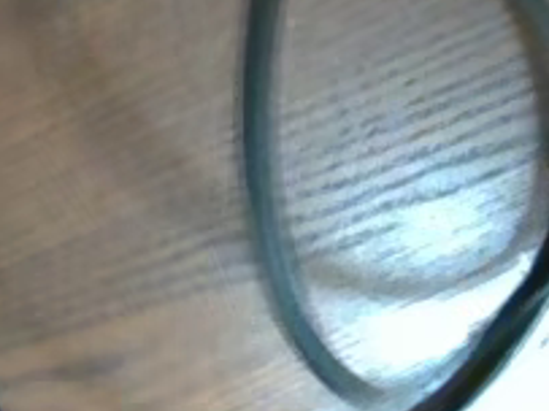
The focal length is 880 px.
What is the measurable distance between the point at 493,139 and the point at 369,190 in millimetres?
34

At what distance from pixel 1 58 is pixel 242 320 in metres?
0.089

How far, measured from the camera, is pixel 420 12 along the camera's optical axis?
208 mm

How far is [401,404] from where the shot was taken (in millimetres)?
250

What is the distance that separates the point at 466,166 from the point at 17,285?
0.115 meters

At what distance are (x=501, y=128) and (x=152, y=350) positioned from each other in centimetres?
10.4

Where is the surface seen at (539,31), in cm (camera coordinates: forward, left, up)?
(21.8, -6.4, 4.2)

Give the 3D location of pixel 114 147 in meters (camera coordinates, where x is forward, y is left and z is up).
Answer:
(0.201, 0.037, 0.013)

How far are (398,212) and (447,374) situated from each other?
5.4cm

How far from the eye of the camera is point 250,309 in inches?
8.90

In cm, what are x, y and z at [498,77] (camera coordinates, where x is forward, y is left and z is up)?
(22.0, -5.4, 3.2)

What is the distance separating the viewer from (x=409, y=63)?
0.212 metres

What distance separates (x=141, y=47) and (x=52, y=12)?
21 millimetres

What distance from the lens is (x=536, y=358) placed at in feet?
0.840

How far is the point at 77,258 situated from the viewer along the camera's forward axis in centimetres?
20.9

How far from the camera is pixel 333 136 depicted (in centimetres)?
21.4

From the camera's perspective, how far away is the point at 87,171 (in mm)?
201

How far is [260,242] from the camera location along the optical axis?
0.220 metres
